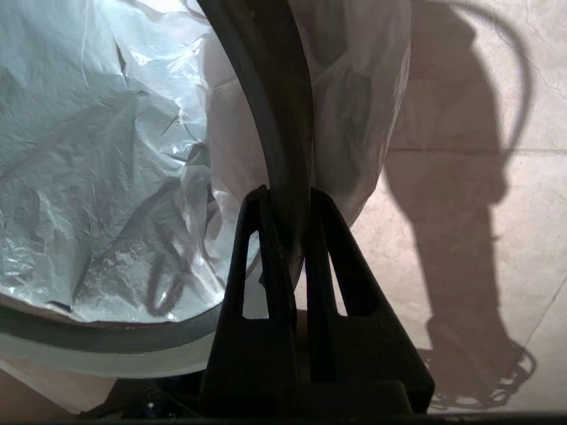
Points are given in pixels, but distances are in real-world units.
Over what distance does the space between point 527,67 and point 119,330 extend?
385 millimetres

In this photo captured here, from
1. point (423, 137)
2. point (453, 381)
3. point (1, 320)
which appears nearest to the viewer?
point (1, 320)

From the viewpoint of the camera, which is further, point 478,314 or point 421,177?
point 478,314

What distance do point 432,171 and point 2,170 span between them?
0.386 meters

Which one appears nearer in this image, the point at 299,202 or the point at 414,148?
the point at 299,202

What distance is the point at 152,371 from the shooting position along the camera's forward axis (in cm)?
16.9

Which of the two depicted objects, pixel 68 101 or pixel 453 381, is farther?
pixel 453 381

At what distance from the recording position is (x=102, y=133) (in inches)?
7.61

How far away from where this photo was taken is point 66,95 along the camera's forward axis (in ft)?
0.630

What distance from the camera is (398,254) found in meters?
0.507

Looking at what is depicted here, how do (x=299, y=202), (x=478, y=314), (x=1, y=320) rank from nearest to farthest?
(x=299, y=202) < (x=1, y=320) < (x=478, y=314)

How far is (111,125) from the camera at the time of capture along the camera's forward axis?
194mm

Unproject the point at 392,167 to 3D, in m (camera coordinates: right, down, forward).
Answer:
(0.118, -0.049, 0.428)

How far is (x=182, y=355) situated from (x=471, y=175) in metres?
0.369

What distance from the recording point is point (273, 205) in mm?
112

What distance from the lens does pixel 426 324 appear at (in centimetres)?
59.0

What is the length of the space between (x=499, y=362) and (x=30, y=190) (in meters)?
0.689

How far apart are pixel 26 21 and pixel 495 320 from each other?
0.627 meters

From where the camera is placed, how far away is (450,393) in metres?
0.703

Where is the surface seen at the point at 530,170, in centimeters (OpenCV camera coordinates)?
(25.4, -4.3, 41.0)

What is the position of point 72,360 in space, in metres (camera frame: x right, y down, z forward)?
(-0.103, 0.072, 0.179)

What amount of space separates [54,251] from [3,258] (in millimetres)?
26

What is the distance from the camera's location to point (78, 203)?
0.190 meters
